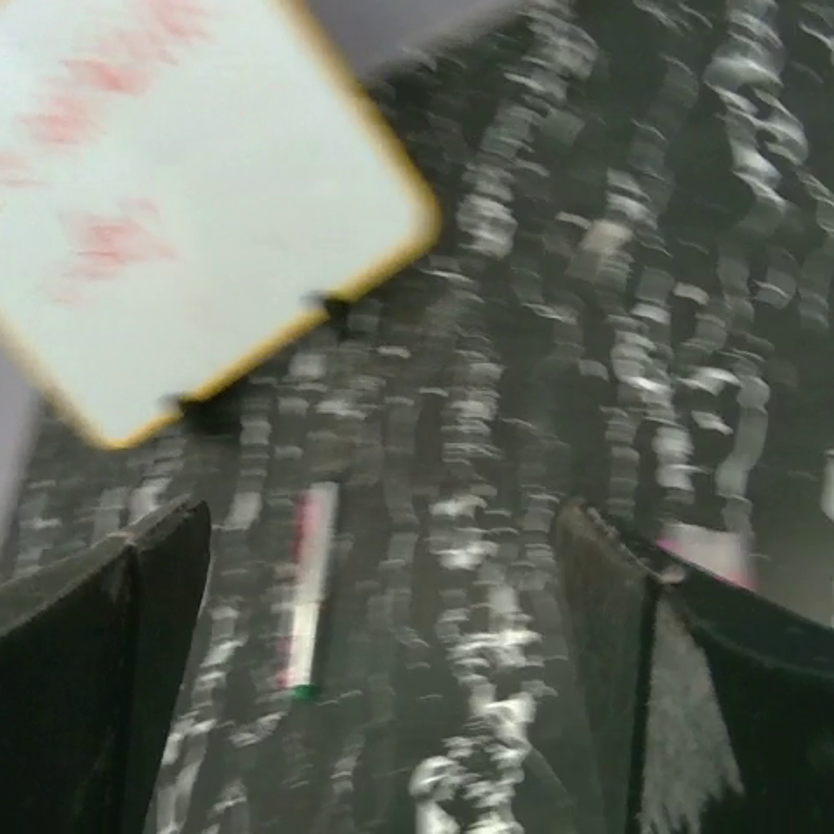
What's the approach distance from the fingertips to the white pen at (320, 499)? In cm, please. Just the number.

18.7

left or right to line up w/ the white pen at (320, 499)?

left

